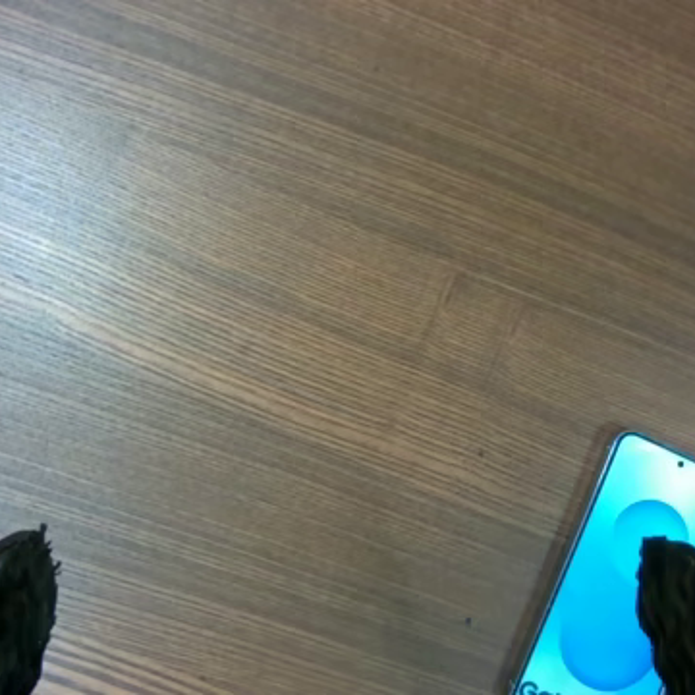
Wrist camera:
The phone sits 26 cm from the gripper's fingertips.
